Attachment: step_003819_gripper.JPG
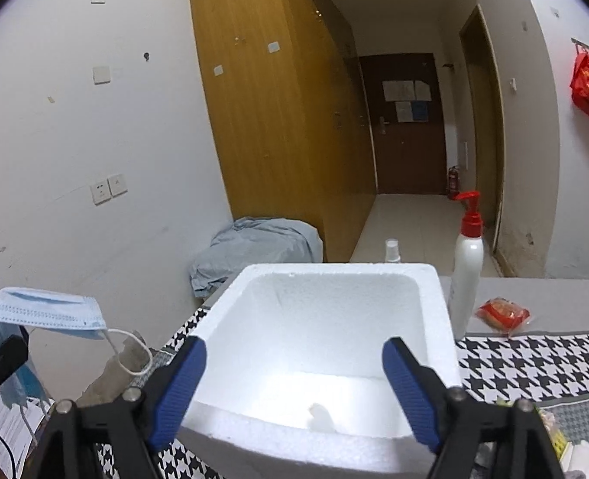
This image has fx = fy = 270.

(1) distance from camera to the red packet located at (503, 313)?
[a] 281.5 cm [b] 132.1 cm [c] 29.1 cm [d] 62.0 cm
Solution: c
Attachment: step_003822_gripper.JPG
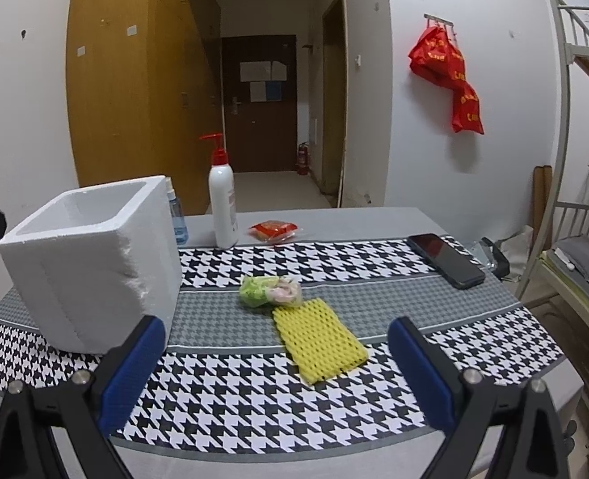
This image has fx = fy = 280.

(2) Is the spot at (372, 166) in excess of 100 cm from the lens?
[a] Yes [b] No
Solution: a
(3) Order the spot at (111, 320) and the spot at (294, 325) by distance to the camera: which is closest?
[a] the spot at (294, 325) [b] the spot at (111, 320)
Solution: b
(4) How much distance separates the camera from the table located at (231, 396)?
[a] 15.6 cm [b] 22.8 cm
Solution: b
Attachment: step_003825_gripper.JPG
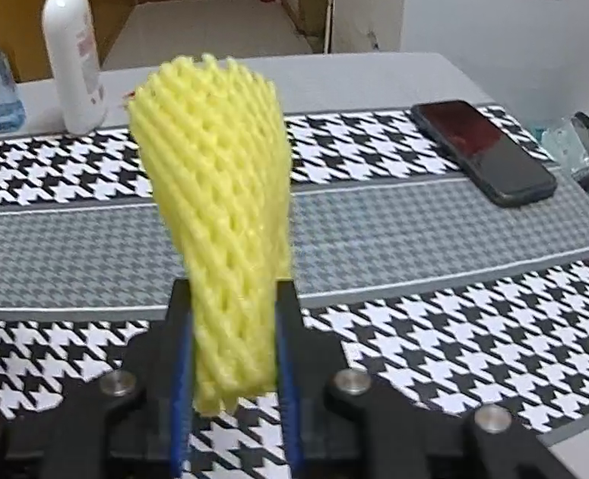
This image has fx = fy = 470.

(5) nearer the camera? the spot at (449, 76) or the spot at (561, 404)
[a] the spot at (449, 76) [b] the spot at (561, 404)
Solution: b
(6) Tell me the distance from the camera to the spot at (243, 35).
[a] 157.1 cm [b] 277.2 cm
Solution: b
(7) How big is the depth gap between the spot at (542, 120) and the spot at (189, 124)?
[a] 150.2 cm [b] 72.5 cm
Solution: a
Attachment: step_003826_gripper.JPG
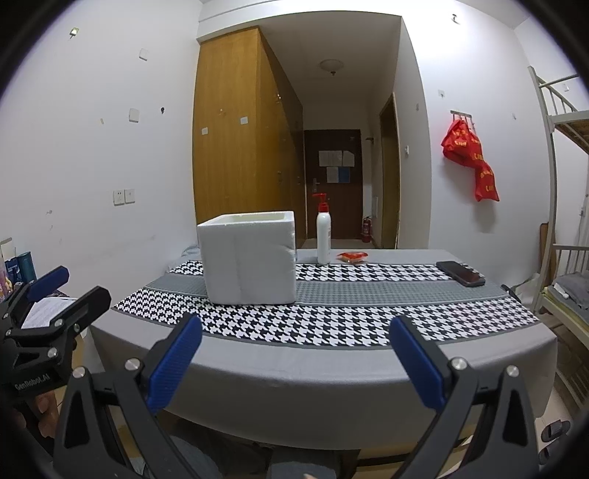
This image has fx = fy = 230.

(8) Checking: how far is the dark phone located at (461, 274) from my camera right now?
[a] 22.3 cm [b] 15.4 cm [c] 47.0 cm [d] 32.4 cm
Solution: c
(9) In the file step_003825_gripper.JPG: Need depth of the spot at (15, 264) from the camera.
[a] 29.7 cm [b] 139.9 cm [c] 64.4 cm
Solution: a
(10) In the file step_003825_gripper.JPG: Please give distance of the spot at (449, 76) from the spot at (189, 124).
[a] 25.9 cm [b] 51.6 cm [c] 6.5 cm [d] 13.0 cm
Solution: b
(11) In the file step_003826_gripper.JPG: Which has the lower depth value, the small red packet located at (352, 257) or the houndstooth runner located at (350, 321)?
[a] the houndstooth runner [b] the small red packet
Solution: a
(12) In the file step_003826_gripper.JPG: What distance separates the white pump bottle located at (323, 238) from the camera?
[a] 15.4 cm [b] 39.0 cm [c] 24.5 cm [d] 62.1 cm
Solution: d
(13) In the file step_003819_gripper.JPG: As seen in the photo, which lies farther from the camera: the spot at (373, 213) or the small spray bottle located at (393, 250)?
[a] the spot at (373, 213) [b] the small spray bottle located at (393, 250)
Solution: a
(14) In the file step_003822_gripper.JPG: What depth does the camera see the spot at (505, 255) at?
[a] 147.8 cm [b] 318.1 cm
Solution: a
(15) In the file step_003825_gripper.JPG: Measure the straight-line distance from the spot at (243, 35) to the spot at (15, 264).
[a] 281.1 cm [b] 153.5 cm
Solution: a
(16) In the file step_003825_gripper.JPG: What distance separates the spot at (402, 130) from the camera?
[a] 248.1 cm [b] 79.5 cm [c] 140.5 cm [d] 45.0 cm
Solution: d
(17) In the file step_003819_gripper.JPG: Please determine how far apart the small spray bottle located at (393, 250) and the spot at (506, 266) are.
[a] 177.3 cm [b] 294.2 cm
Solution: a
